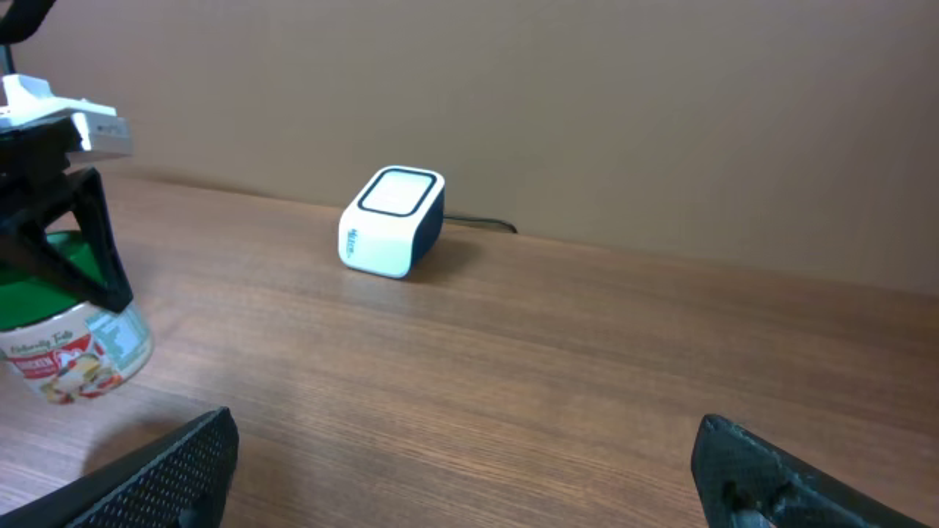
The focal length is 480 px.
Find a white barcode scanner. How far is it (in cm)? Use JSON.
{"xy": [392, 217], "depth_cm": 50.3}
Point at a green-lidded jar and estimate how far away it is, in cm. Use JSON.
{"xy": [77, 346], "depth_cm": 25.9}
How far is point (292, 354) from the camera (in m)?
0.393
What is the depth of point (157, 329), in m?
0.417
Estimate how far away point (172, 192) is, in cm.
72.1
